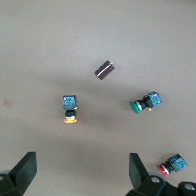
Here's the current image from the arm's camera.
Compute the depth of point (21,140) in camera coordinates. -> roughly 0.511 meters
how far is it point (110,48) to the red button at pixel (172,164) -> roughly 0.396 meters
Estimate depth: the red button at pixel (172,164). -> roughly 0.484 meters
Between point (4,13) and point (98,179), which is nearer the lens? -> point (4,13)
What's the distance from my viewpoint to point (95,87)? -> roughly 0.471 meters
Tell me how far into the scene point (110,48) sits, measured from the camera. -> roughly 0.447 meters
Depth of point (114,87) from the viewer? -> roughly 0.469 meters
